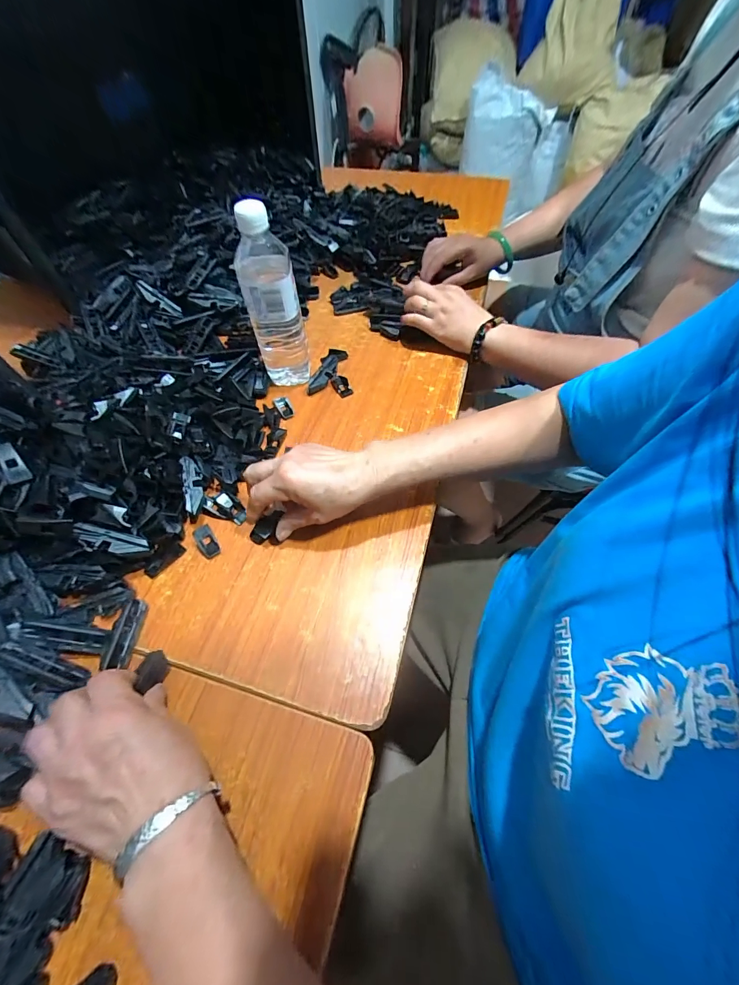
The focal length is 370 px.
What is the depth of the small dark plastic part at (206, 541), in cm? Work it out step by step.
Edges: (198, 526), (213, 558)
Real size ≈ 3.8 cm
Apparent size = √((213 - 198)² + (558 - 526)²) = 35 px
Distance = focal length · real size / apparent size = 370 · 3.8 / 35 = 40.2 cm
